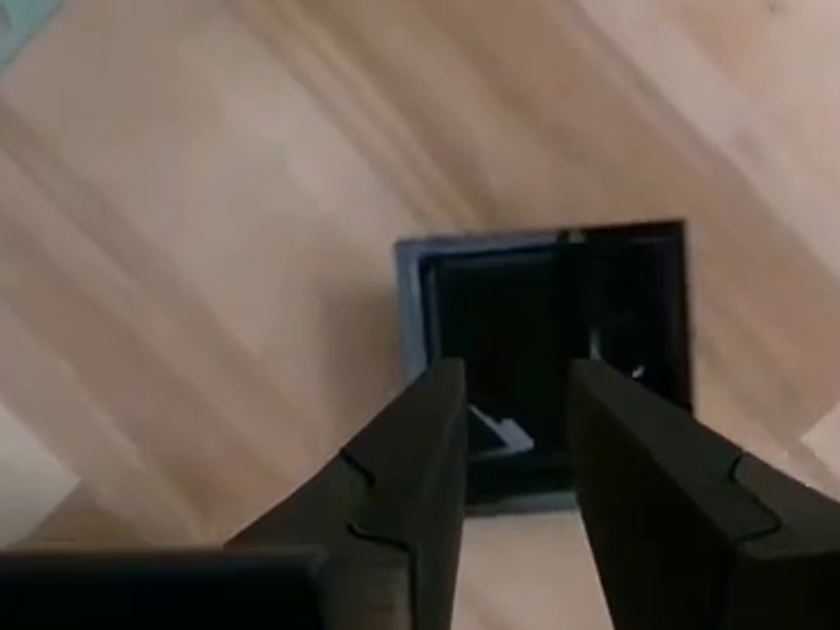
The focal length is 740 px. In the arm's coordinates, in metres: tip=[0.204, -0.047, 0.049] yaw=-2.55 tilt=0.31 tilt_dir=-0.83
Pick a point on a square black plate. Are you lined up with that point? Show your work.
Square black plate: at (549, 355)
Going straight down, the gripper lands at: (516, 337)
Offset right in the image: about 0.007 m
Offset up in the image: about -0.004 m
Image right, in the arm's axes = (cos(yaw), sin(yaw)) = (cos(-2.55), sin(-2.55)) = (-0.830, -0.558)
Image up, in the arm's axes = (-sin(yaw), cos(yaw)) = (0.558, -0.830)
Move = offset right * image right + offset up * image up = 0.007 * (-0.830, -0.558) + (-0.004) * (0.558, -0.830) = (-0.008, -0.001) m
New position = tip + move = (0.204, -0.047) + (-0.008, -0.001) = (0.196, -0.048) m
Distance to move = sqrt((-0.008)^2 + (-0.001)^2) = 0.008 m
Lined up (within 0.02 m)? 0.008 < 0.02, so yes
